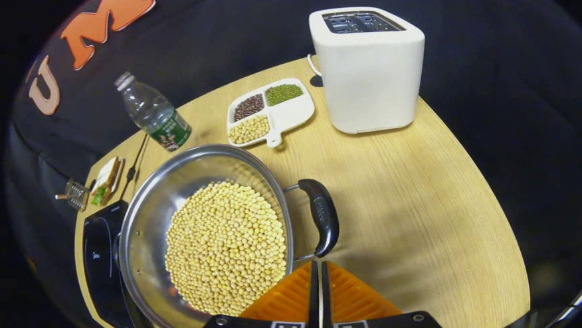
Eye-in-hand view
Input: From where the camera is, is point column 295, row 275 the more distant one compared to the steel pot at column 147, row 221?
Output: no
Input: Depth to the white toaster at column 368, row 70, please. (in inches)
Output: Close to 7.9in.
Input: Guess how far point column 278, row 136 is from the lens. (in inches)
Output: Somewhere near 12.1in.
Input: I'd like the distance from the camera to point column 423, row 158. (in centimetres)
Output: About 23.4cm.
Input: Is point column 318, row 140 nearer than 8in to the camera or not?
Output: no
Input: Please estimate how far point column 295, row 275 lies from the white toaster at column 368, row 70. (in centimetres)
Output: It's about 22.1cm.
